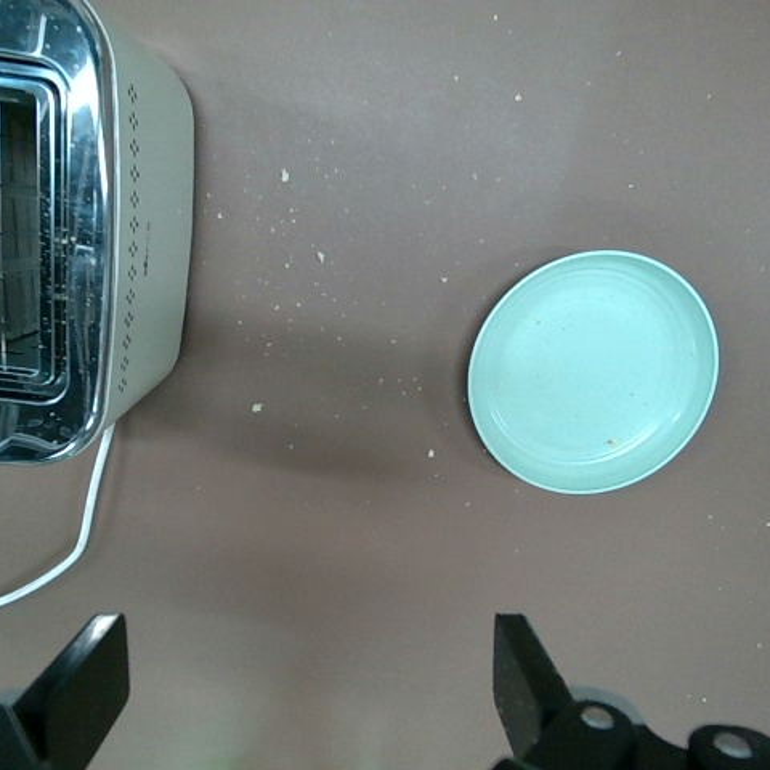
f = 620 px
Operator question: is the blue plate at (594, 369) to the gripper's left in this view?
no

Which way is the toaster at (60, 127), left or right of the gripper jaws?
left

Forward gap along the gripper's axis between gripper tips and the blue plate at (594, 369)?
34.7 centimetres

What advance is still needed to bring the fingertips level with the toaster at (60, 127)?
14.0 centimetres

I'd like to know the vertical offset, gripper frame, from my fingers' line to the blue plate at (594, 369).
5.0 centimetres up

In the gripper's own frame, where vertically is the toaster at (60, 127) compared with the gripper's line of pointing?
17.4 centimetres up

